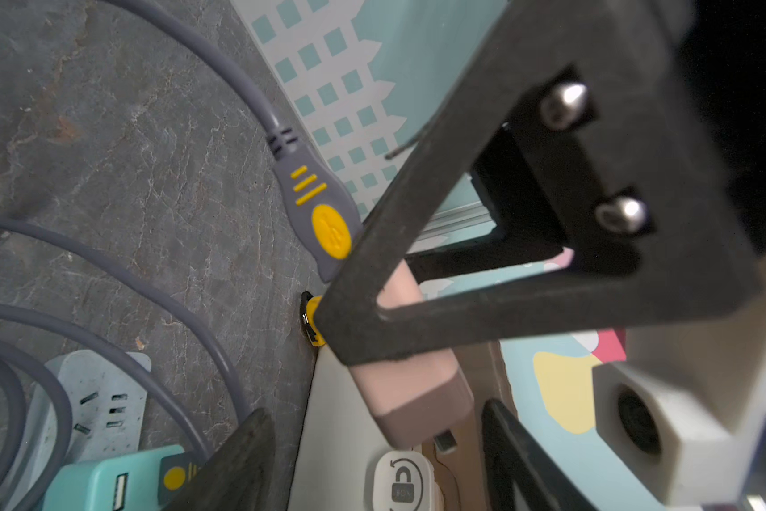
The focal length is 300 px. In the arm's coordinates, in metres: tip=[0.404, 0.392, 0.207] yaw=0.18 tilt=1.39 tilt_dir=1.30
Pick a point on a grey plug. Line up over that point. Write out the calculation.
Grey plug: pixel (317, 203)
Going straight down, the gripper lands at: (374, 431)
Error right in the image ≈ -0.053 m
Error up in the image ≈ 0.041 m
Image right, in the arm's axes = (cos(yaw), sin(yaw)) = (cos(0.18), sin(0.18)) = (0.984, 0.179)
Image up, in the arm's axes = (-sin(yaw), cos(yaw)) = (-0.179, 0.984)
Move = error right * image right + error up * image up = -0.053 * (0.984, 0.179) + 0.041 * (-0.179, 0.984) = (-0.059, 0.031) m
Target = tip + move = (0.404, 0.392) + (-0.059, 0.031) = (0.345, 0.423) m
Distance to move = sqrt((-0.059)^2 + 0.031^2) = 0.067 m
Already lined up (within 0.02 m)? 0.067 >= 0.02, so no
